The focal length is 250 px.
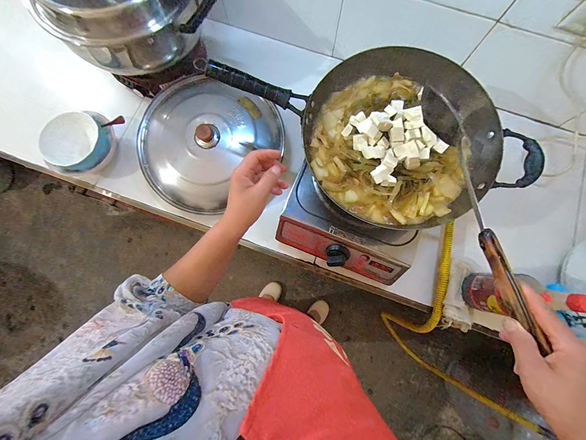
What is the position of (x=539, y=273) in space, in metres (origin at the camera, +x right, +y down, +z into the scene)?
(0.608, 0.133, 0.626)

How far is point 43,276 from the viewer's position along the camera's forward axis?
1431mm

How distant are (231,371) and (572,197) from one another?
3.032 feet

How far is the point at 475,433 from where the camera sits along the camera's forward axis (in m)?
1.097

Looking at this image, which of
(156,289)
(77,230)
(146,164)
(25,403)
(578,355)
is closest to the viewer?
(25,403)

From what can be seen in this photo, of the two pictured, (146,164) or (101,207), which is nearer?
(146,164)

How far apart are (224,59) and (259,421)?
784mm

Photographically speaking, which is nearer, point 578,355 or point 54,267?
point 578,355

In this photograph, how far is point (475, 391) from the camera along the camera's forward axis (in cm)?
114.2

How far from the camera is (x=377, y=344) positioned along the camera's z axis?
4.228ft

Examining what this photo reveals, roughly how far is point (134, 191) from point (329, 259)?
0.549 metres

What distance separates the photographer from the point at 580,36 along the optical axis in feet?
1.603

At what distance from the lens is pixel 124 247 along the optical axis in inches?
57.87

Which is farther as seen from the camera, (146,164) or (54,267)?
(54,267)

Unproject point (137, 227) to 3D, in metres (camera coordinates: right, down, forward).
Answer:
(-0.889, 0.042, 1.452)

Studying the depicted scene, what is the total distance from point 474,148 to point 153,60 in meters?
0.711

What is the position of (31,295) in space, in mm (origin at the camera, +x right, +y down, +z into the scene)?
(-1458, 419, 1417)

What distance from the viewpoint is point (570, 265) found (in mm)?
587

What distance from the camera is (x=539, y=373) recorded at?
25.4 centimetres

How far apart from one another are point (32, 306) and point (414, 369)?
81.48 inches

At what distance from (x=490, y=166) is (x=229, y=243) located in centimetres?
46.2

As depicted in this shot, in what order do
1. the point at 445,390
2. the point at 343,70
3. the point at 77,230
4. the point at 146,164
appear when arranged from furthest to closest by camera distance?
the point at 77,230
the point at 445,390
the point at 146,164
the point at 343,70

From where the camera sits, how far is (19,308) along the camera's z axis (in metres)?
1.393
